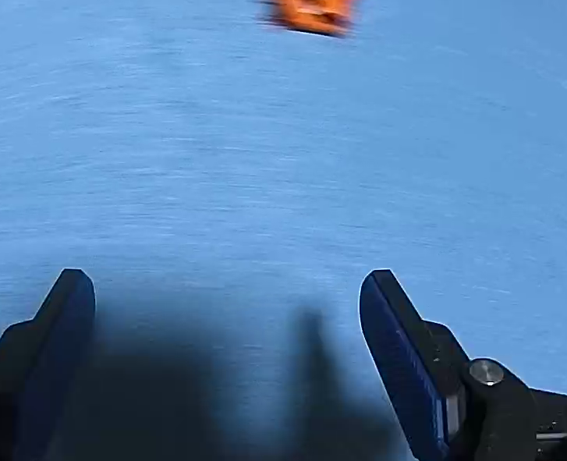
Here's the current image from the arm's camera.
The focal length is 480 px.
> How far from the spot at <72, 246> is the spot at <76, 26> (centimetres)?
They're about 14.2cm apart.
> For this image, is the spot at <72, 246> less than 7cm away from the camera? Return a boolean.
false
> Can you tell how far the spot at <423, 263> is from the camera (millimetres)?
The spot at <423, 263> sits about 187mm away.
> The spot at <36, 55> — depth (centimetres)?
Maybe 21.9cm.
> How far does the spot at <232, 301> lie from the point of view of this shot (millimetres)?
169mm.
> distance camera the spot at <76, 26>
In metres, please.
Looks like 0.235m.
